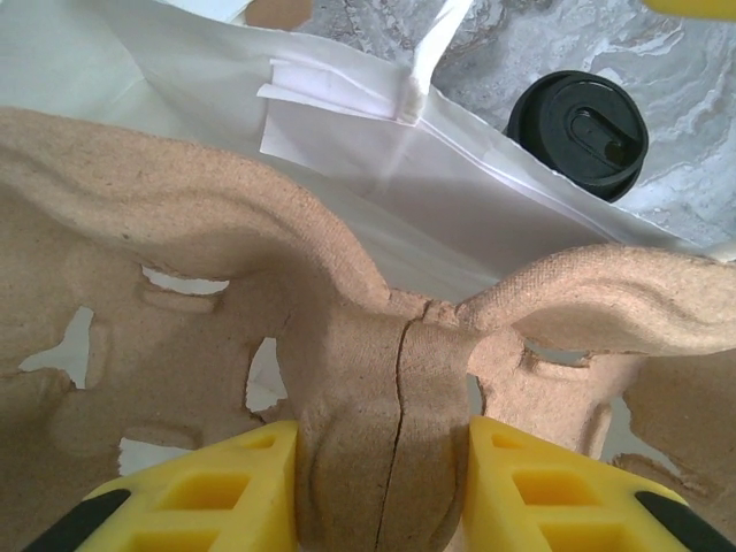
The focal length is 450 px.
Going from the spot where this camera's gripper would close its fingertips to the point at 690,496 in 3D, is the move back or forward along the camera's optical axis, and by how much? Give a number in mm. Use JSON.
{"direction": "forward", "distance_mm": 24}

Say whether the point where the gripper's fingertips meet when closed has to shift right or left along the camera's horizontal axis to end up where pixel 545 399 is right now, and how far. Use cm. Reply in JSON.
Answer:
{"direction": "right", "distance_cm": 4.0}

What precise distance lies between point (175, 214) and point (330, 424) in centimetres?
4.5

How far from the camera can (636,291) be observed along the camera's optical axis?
82 millimetres

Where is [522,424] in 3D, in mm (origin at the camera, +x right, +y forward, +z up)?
(35, 107, -35)

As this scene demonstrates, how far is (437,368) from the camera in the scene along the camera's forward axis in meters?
0.083

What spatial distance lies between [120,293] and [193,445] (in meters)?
0.040

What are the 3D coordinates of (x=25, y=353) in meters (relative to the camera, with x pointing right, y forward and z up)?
(-0.074, 0.095, -0.016)

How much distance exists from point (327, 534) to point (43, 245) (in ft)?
0.252

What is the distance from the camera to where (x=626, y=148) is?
0.889ft

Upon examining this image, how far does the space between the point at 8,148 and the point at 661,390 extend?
6.05 inches

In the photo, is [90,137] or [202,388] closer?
[90,137]

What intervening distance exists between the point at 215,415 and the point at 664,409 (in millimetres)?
117

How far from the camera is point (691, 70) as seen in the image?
0.430 m

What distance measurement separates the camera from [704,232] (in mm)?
412

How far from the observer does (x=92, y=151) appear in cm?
7.0

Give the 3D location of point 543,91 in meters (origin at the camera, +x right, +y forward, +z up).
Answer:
(0.102, 0.269, 0.111)

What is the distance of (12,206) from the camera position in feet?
0.261

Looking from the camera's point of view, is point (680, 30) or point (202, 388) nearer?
point (202, 388)

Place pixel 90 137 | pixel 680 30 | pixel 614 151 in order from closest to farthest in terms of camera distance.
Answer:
pixel 90 137, pixel 614 151, pixel 680 30

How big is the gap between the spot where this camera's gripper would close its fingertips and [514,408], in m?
0.034

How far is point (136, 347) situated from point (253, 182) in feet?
0.178

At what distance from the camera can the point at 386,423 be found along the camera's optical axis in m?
0.078

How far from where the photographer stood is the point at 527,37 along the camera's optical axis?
40.6 centimetres

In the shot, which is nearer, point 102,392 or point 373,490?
point 373,490

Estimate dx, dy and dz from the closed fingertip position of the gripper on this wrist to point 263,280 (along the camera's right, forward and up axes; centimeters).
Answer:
(-2.5, 0.5, 3.4)

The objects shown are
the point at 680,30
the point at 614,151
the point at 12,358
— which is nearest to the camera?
the point at 12,358
